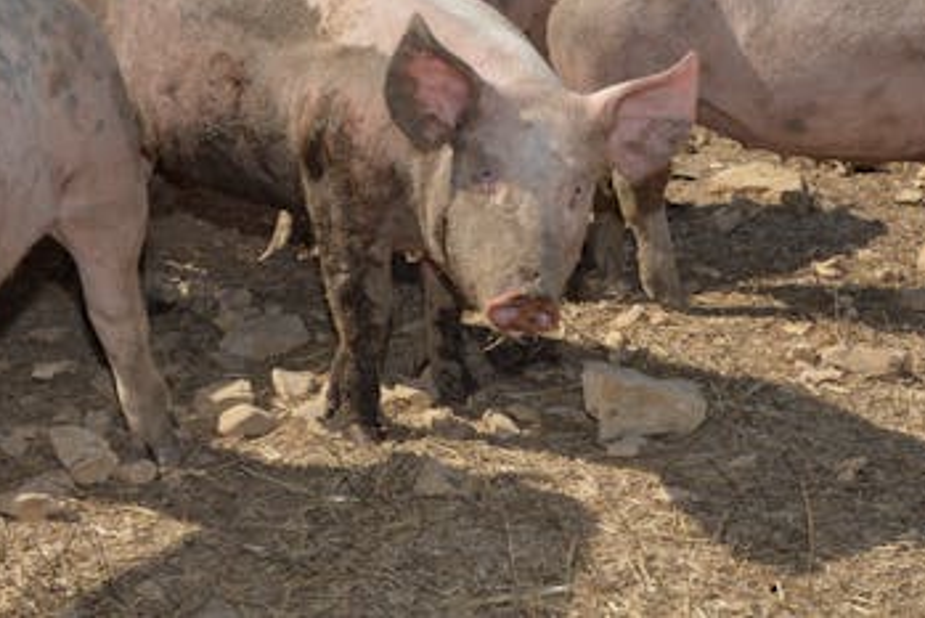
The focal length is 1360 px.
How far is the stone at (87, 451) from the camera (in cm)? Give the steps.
Edges: (53, 454), (117, 454)
True span: about 18.9 cm
Span in the image = 117 - 53 = 64 px
Distance = focal length * true span / span in the image = 1360 * 18.9 / 64 = 401.6 cm
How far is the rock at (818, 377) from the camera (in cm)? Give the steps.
Edges: (797, 375), (843, 378)
True span: about 16.1 cm
Span in the image = sqrt((843 - 797)^2 + (378 - 375)^2) = 46 px
Distance = focal length * true span / span in the image = 1360 * 16.1 / 46 = 476.0 cm
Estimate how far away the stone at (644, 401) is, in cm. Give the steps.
Edges: (582, 403), (708, 403)
True span: about 39.9 cm
Span in the image = 708 - 582 = 126 px
Distance = focal length * true span / span in the image = 1360 * 39.9 / 126 = 430.7 cm
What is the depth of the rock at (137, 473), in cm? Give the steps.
Edges: (115, 476), (159, 469)
True span: about 13.1 cm
Span in the image = sqrt((159 - 115)^2 + (476 - 469)^2) = 45 px
Distance = focal length * true span / span in the image = 1360 * 13.1 / 45 = 395.9 cm
